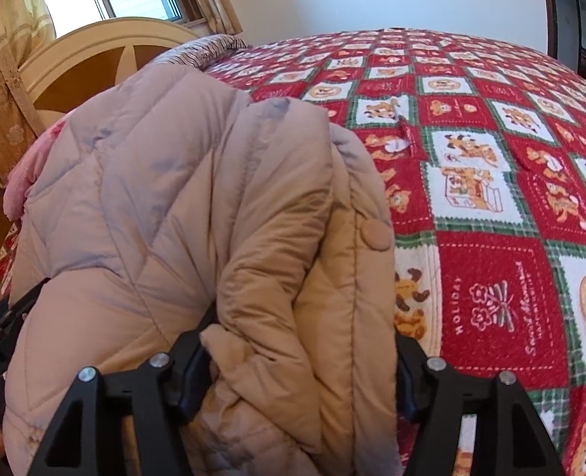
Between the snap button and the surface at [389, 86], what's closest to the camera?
The snap button.
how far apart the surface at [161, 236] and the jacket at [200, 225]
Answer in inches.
Around 0.8 inches.
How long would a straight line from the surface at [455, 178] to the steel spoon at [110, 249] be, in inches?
I can't see the steel spoon here.
